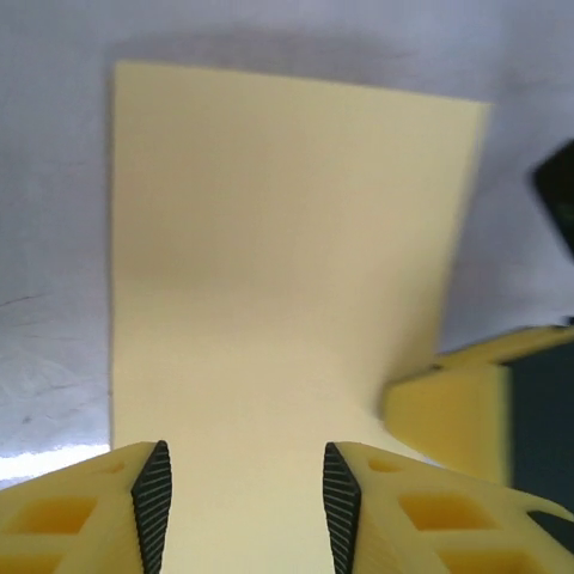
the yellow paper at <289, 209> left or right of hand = right
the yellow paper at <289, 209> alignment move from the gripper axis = right 1.5 cm and up 2.8 cm
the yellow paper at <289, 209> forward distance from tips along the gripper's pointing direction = 8.0 cm
